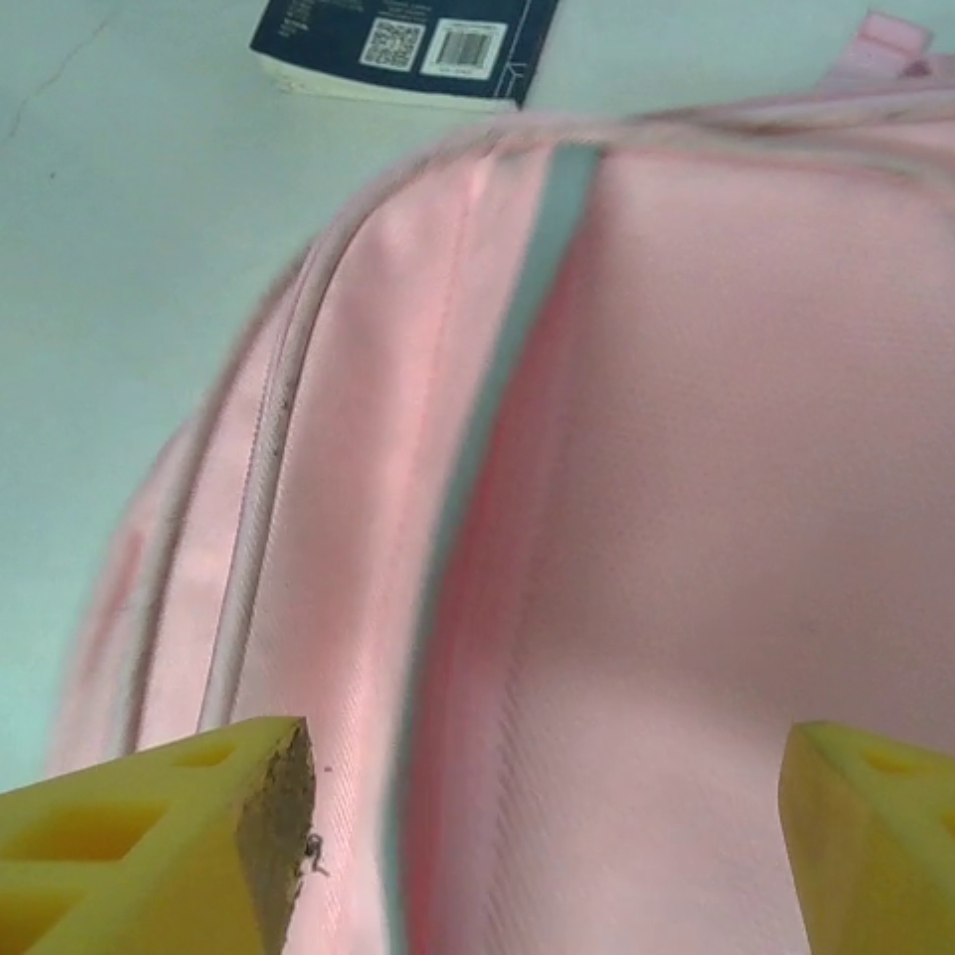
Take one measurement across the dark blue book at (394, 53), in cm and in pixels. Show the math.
Physical size ≈ 13.1 cm
Opposite edges: (257, 53), (540, 53)
Size in pixels = 540 - 257 = 283 px
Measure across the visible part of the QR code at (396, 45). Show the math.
Physical size ≈ 2.5 cm
Opposite edges: (366, 39), (417, 50)
Size in pixels = √((417 - 366)² + (50 - 39)²) = 52 px
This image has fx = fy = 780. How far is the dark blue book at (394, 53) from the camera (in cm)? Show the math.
Depth = focal length · physical size / size in pixels = 780 · 13.1 / 283 = 36.1 cm
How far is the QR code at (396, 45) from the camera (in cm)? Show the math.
Depth = focal length · physical size / size in pixels = 780 · 2.5 / 52 = 37.5 cm
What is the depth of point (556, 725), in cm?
15.5
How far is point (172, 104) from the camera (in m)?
0.39
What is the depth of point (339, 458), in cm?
17.9
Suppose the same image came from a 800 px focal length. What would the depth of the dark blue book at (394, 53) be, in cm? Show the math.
Depth = focal length · physical size / size in pixels = 800 · 13.1 / 283 = 37.0 cm
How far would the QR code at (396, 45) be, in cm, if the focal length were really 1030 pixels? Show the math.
Depth = focal length · physical size / size in pixels = 1030 · 2.5 / 52 = 49.5 cm
